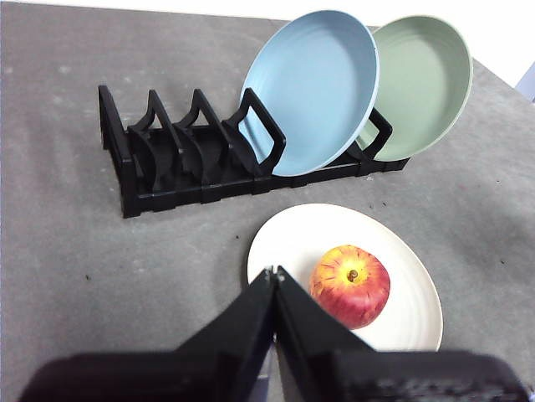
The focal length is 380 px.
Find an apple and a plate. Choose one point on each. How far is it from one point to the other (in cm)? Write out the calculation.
Apple: at (349, 280), depth ≈ 32.8 cm
Plate: at (313, 75), depth ≈ 46.6 cm
Gap in the image plane ≈ 22.3 cm
Depth gap = 46.6 - 32.8 = 13.8 cm
Total distance = √(gap in the image plane² + depth gap²) = √(22.3² + 13.8²) = 26.2 cm
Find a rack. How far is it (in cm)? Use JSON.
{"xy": [171, 165], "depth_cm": 39.5}
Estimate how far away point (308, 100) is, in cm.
46.6
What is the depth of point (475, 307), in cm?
43.1
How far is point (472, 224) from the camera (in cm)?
53.3
